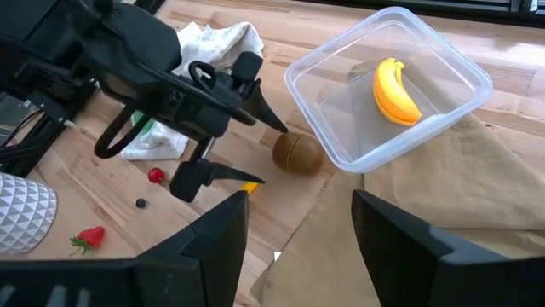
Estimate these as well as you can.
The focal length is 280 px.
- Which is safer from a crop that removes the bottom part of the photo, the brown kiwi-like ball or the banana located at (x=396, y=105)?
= the banana
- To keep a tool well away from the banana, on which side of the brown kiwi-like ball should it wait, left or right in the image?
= left
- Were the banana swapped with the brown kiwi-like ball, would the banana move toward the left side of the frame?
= yes
